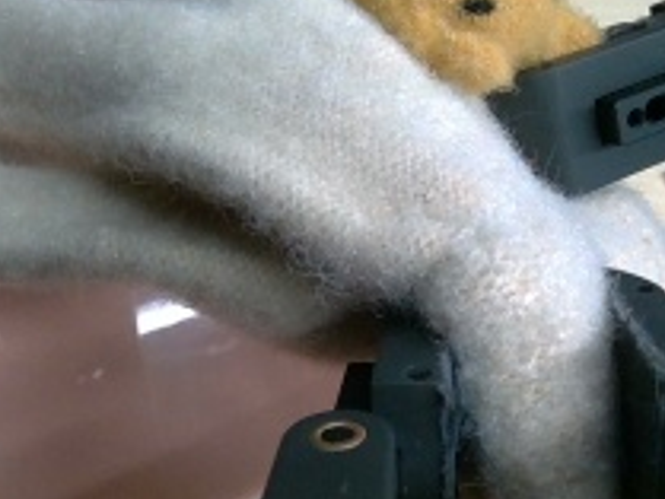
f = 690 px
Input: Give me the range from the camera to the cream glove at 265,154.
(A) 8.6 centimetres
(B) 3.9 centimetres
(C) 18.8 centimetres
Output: (A) 8.6 centimetres
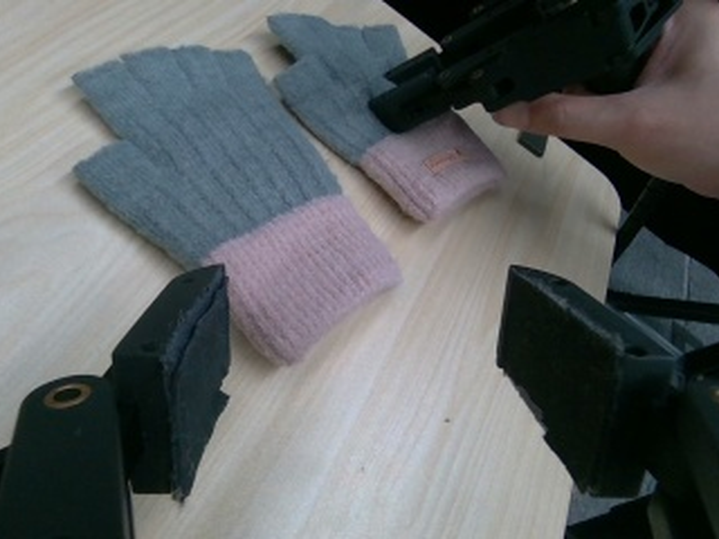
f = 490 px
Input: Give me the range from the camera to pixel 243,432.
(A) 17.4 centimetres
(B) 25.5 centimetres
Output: (A) 17.4 centimetres
